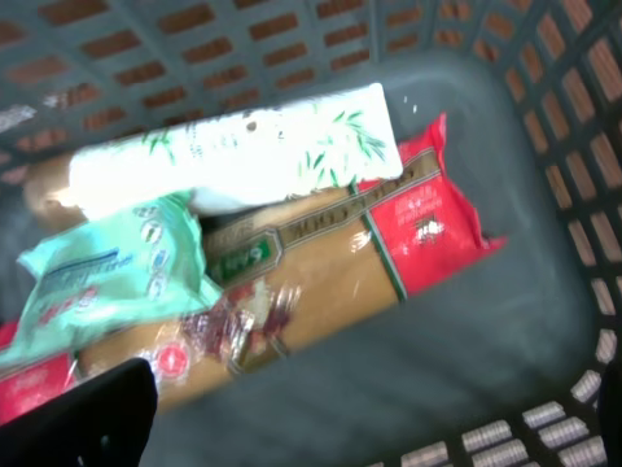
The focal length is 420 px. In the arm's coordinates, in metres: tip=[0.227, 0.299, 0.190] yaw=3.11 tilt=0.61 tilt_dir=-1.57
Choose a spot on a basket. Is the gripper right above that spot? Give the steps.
Basket: pixel (609, 99)
Where the gripper would land: (374, 329)
Gap right in the image ≈ 0.104 m
Gap up in the image ≈ 0.106 m
Image right, in the arm's axes = (cos(yaw), sin(yaw)) = (cos(3.11), sin(3.11)) = (-1.000, 0.032)
Image up, in the arm's axes = (-sin(yaw), cos(yaw)) = (-0.032, -1.000)
Move = gap right × image right + gap up × image up = 0.104 × (-1.000, 0.032) + 0.106 × (-0.032, -1.000) = (-0.107, -0.103) m
Goal = tip + move = (0.227, 0.299) + (-0.107, -0.103) = (0.120, 0.196) m
Length of the move = √((-0.107)² + (-0.103)²) = 0.149 m
Lined up (within 0.02 m)? 0.149 ≥ 0.02, so no
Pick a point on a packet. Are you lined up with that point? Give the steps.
Packet: pixel (117, 270)
Where the gripper would land: (374, 329)
Gap right in the image ≈ -0.136 m
Gap up in the image ≈ 0.032 m
Image right, in the arm's axes = (cos(yaw), sin(yaw)) = (cos(3.11), sin(3.11)) = (-1.000, 0.032)
Image up, in the arm's axes = (-sin(yaw), cos(yaw)) = (-0.032, -1.000)
Move = gap right × image right + gap up × image up = -0.136 × (-1.000, 0.032) + 0.032 × (-0.032, -1.000) = (0.135, -0.036) m
Goal = tip + move = (0.227, 0.299) + (0.135, -0.036) = (0.362, 0.263) m
Length of the move = √(0.135² + (-0.036)²) = 0.140 m
Lined up (within 0.02 m)? 0.140 ≥ 0.02, so no
